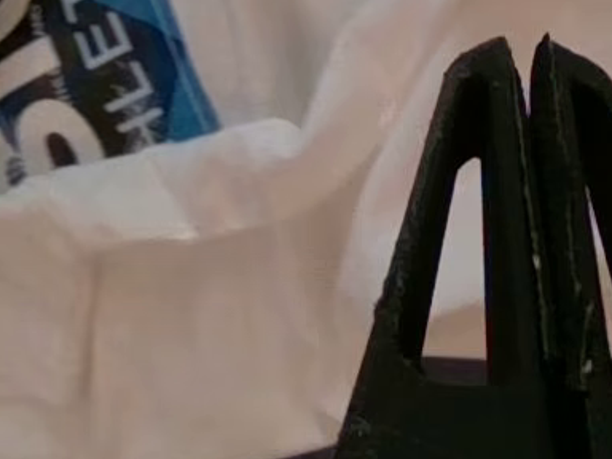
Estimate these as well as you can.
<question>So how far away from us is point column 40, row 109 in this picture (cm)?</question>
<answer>33.9 cm.</answer>
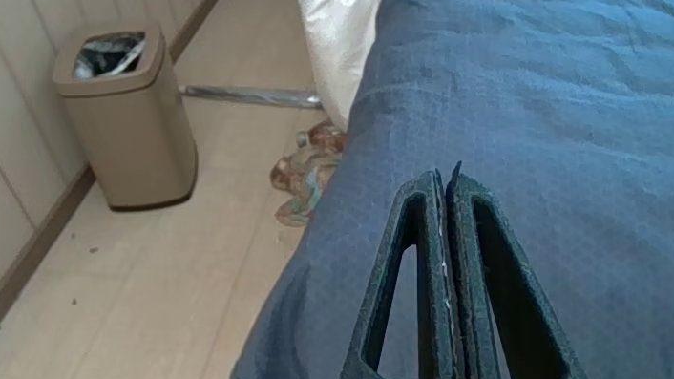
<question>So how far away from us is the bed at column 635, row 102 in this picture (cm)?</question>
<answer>41.4 cm.</answer>
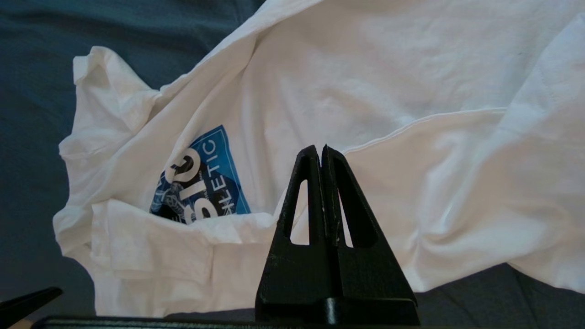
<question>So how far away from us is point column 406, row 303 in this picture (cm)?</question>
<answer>6.9 cm.</answer>
